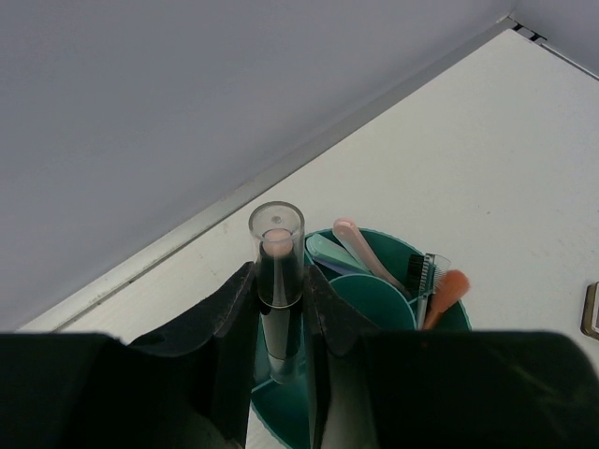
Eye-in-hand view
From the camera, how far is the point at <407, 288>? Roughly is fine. approx. 24 cm
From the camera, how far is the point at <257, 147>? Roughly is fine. approx. 38 cm
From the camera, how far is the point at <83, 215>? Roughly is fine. approx. 29 cm
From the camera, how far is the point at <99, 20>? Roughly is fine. approx. 20 cm
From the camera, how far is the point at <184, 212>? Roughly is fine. approx. 38 cm
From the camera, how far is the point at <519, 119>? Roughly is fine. approx. 44 cm
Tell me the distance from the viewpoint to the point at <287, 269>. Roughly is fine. approx. 12 cm
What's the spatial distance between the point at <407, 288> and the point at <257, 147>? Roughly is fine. approx. 22 cm
